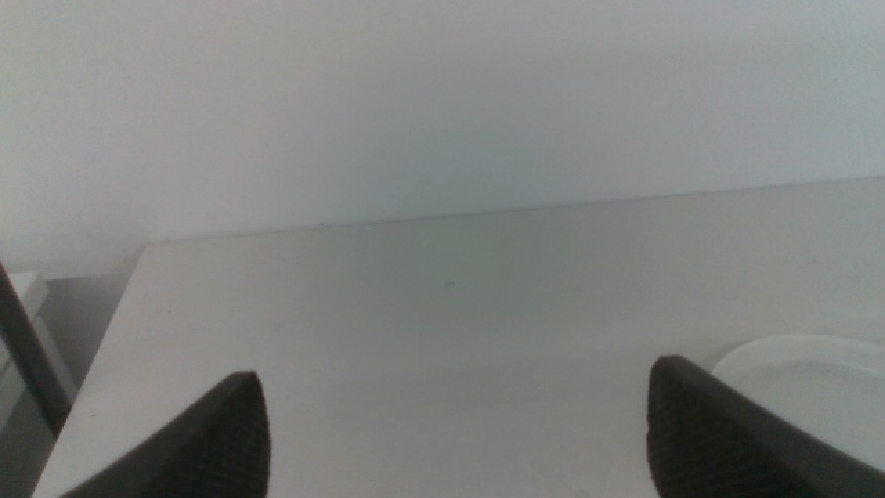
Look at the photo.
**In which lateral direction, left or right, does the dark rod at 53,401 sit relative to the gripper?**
Left.

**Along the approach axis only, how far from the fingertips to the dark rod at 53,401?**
11.0 in.

